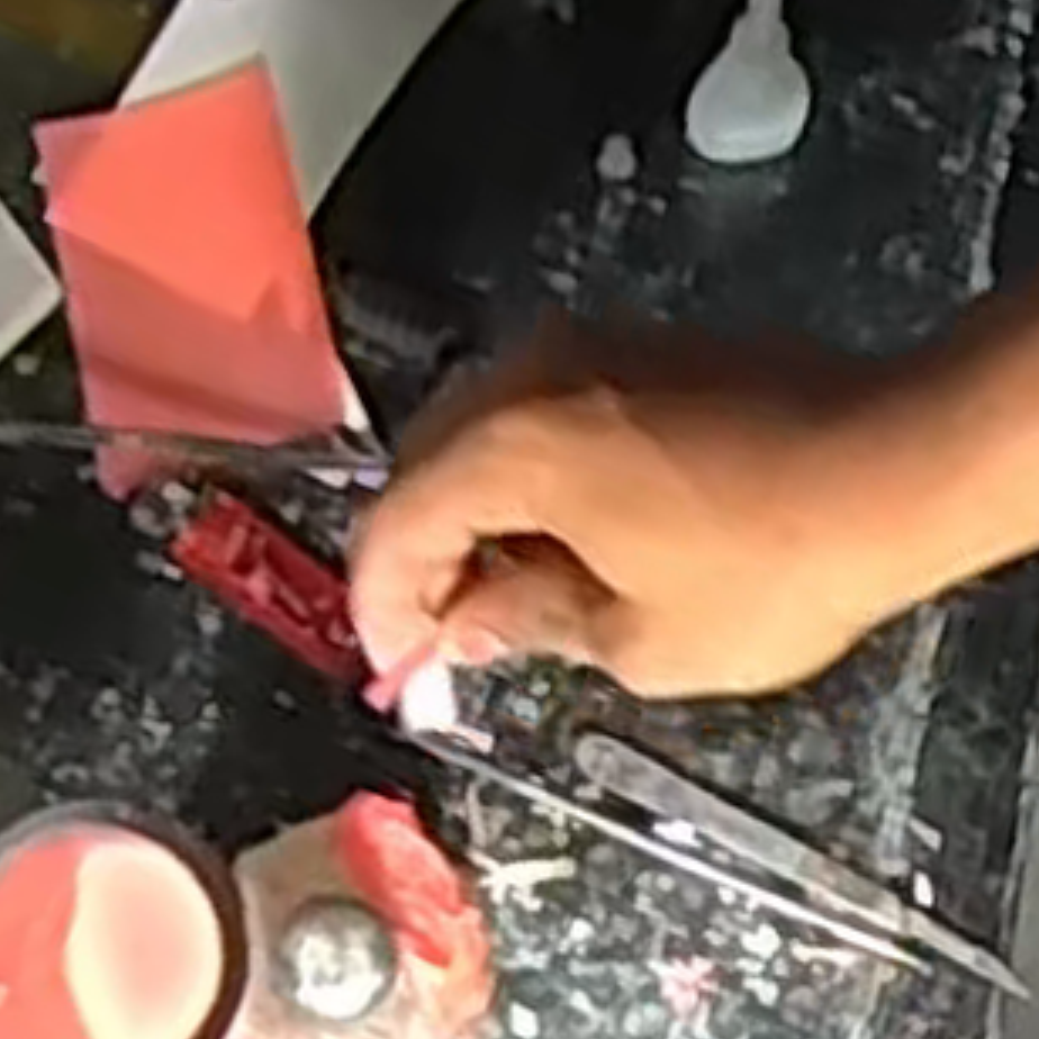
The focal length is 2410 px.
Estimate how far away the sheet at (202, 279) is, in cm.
71.4
